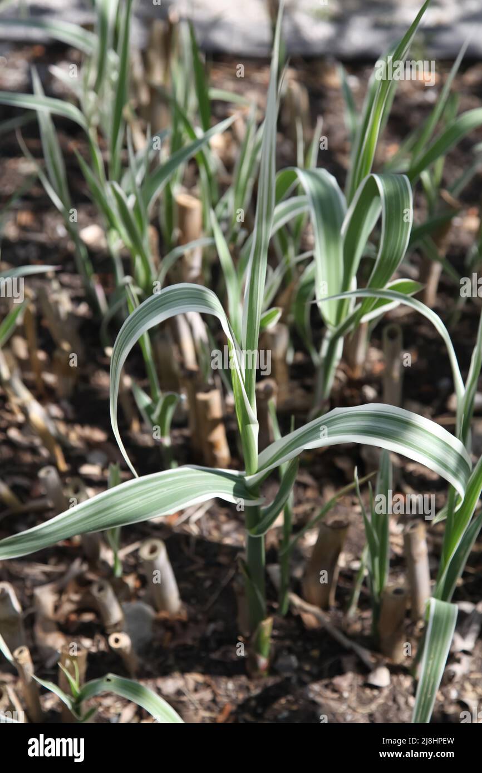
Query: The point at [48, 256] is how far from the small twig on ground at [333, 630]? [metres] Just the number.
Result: 0.65
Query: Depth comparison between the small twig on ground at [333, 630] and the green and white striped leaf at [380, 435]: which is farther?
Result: small twig on ground
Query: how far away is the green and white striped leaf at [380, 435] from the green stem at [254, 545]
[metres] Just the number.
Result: 0.21
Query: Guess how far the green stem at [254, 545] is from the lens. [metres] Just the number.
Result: 1.12
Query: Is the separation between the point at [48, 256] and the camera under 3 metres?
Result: yep
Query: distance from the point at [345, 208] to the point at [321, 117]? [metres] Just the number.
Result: 0.68
